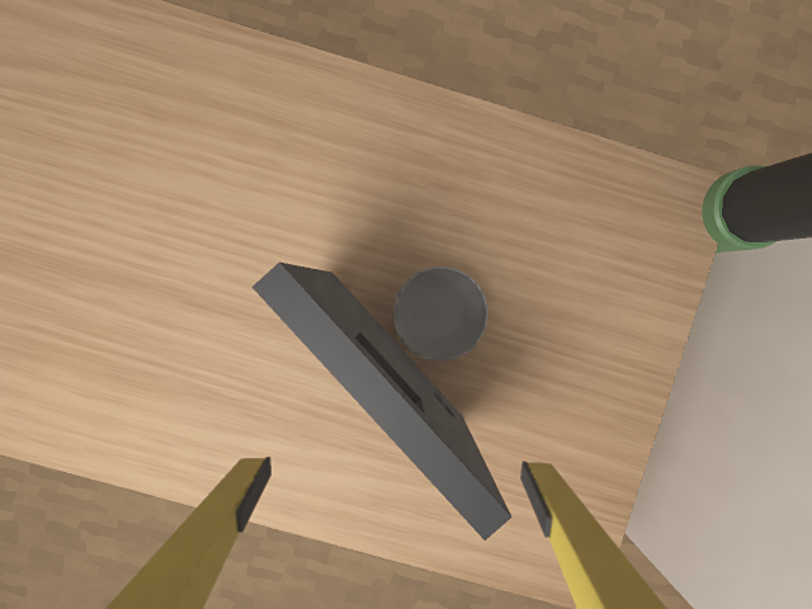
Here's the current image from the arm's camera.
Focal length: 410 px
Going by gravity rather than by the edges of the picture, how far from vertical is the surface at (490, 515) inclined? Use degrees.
90

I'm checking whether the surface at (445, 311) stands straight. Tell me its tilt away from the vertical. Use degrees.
90

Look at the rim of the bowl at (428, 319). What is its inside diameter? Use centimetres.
9.6

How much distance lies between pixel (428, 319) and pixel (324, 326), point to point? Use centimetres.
21.2

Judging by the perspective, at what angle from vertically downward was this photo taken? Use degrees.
3

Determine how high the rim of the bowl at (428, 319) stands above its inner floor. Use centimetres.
2.3

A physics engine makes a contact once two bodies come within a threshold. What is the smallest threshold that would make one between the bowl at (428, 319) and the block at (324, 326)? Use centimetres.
0.8

